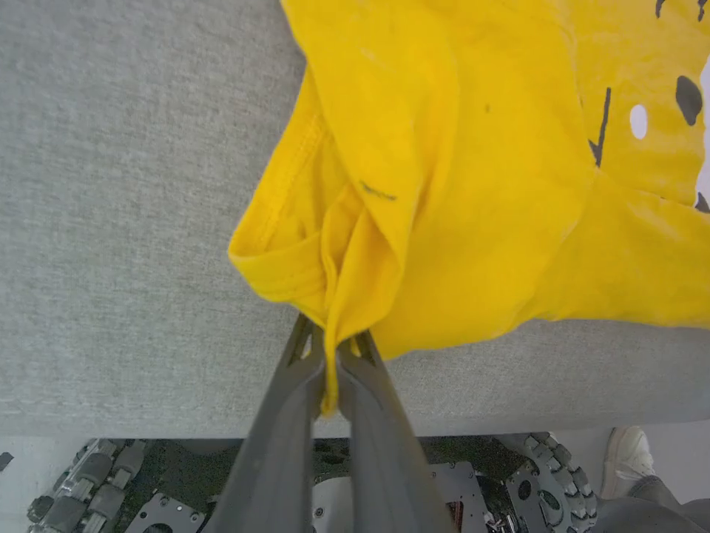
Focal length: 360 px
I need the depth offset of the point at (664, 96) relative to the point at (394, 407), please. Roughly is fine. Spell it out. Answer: five inches
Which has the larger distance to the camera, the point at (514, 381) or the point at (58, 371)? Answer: the point at (514, 381)
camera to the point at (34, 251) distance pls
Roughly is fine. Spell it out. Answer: four inches
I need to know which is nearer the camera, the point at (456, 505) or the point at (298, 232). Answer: the point at (298, 232)
